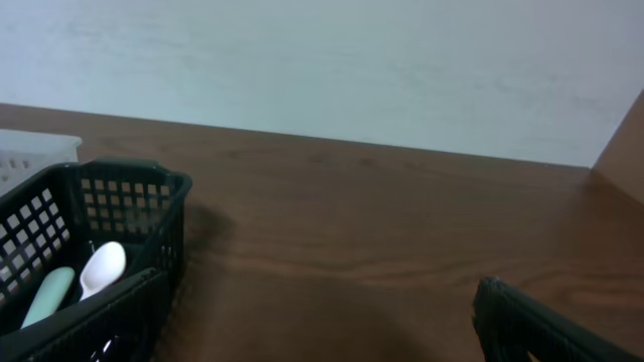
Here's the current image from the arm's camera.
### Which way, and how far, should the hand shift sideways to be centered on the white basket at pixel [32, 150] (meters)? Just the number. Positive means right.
-0.281

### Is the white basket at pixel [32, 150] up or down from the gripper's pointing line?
down

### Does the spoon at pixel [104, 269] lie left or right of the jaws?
left

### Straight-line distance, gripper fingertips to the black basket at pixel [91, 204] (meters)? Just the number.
0.303

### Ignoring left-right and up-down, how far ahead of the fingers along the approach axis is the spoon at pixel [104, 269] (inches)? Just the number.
6.1

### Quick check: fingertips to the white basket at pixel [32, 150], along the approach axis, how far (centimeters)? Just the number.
22.5

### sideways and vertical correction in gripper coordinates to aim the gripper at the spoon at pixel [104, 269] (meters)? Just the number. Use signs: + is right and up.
[-0.191, -0.121]

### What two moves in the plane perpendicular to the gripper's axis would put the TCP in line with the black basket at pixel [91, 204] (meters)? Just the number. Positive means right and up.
[-0.218, -0.078]

